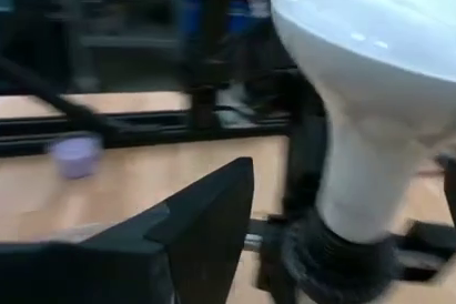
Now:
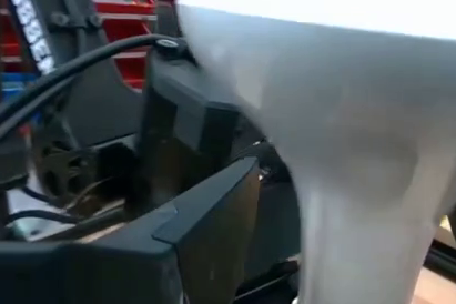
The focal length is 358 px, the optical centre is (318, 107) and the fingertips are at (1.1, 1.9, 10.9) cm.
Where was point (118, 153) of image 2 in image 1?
[287, 80]
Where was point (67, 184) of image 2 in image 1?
[256, 93]
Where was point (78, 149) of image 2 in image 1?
[267, 69]
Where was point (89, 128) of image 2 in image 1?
[276, 56]
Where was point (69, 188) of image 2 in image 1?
[257, 95]
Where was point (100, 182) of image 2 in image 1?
[275, 96]
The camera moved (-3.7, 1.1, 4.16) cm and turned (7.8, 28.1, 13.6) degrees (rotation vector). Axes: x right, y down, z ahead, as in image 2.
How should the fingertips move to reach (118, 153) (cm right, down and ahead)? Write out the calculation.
In image 1: (287, 80)
Lens distortion: small, but the shift is too small to rely on once the turn is undone
Estimated depth ≈ 19.0 cm
Right of the camera ≈ -10.8 cm
Down from the camera ≈ 2.5 cm
From the fingertips = (right, down, depth) - fingertips = (-10.8, 2.5, 19.0) - (1.1, 1.9, 10.9) = (-11.9, 0.6, 8.1) cm
Would the fingertips close on that exact spot? no
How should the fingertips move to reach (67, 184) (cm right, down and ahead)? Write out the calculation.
In image 1: (256, 93)
Lens distortion: small, but the shift is too small to rely on once the turn is undone
Estimated depth ≈ 19.5 cm
Right of the camera ≈ -13.9 cm
Down from the camera ≈ 4.3 cm
From the fingertips = (right, down, depth) - fingertips = (-13.9, 4.3, 19.5) - (1.1, 1.9, 10.9) = (-15.0, 2.4, 8.6) cm
Would the fingertips close on that exact spot? no
